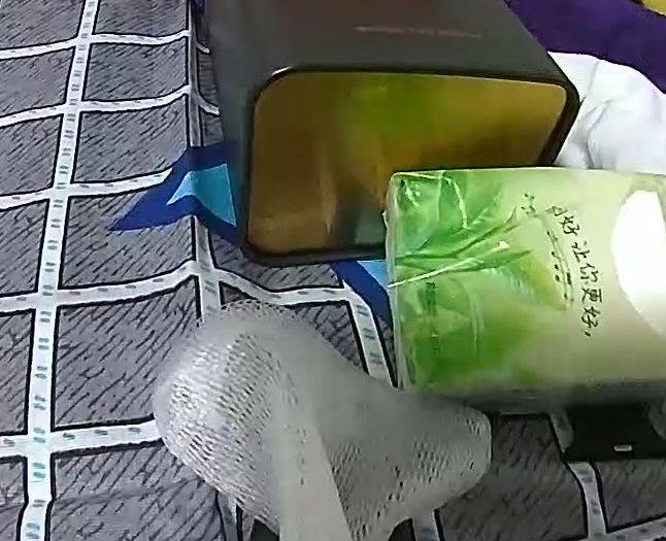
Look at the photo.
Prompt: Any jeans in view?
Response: No.

Prompt: Give the pixel coordinates of the dark tin.
Response: <379, 61>

Prompt: Locate a green tissue pack and estimate the distance from the camera (centimeters).
Response: <544, 277>, 13 centimetres

